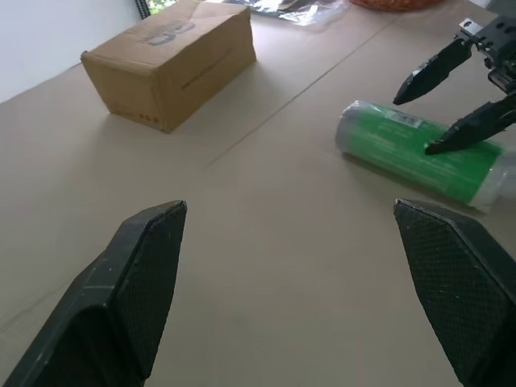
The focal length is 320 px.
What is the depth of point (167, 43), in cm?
39.3
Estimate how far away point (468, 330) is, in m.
0.07
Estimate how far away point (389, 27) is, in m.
0.51
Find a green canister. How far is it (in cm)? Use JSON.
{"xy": [385, 137], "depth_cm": 28.5}
